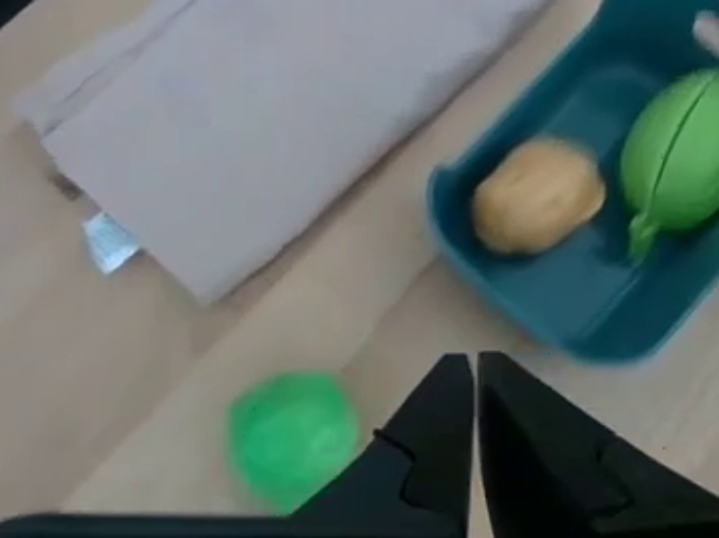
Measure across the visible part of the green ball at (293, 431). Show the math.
Actual size ~ 4.7 cm
Endpoints: (238, 476), (343, 392)
Size in the image = sqrt((343 - 238)**2 + (476 - 392)**2) = 134 px
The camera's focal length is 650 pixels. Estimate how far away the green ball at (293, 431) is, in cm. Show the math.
Distance from the camera = focal length * actual size / size in the image = 650 * 4.7 / 134 = 22.8 cm
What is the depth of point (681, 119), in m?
0.254
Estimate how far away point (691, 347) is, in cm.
27.9
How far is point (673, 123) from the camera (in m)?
0.254
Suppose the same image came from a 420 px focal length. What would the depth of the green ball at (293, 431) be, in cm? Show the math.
Distance from the camera = focal length * actual size / size in the image = 420 * 4.7 / 134 = 14.7 cm
